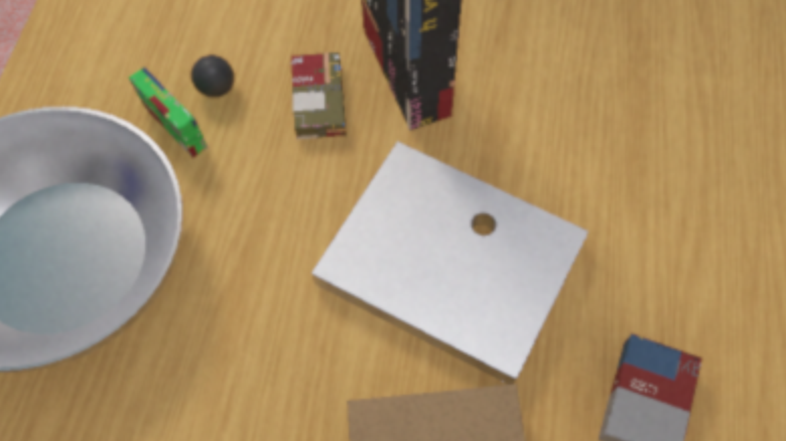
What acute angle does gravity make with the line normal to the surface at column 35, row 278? 0°
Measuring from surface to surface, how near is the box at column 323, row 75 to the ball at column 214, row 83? 3.6 cm
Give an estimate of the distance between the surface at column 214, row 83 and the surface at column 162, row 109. 4.0 cm
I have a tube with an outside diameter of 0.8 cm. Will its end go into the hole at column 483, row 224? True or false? True
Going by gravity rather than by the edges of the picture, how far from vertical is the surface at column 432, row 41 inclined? 0°
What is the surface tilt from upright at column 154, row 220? 55°
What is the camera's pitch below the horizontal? 64°
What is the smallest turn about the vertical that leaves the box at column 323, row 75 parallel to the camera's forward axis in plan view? 3°
